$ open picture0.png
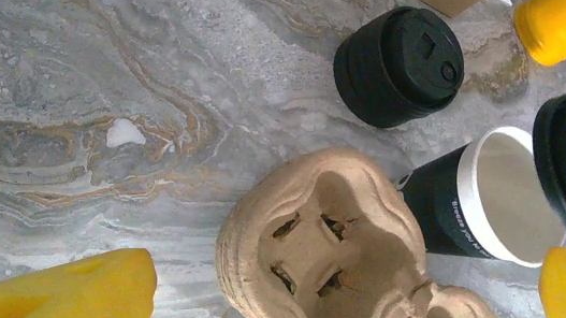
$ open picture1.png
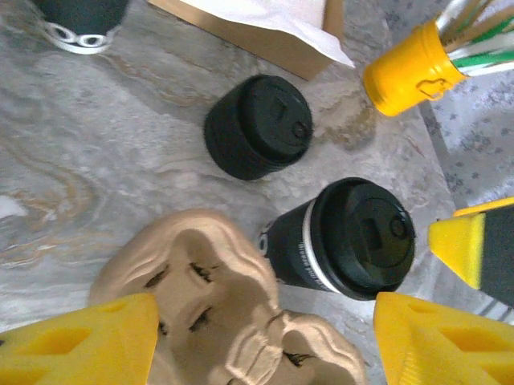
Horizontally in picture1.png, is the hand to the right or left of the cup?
right
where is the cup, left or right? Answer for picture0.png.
right
